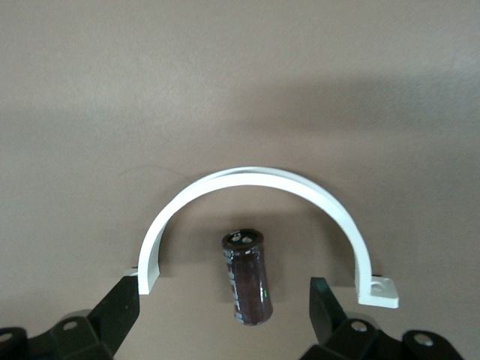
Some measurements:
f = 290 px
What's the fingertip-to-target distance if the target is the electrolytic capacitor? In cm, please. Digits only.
3.4

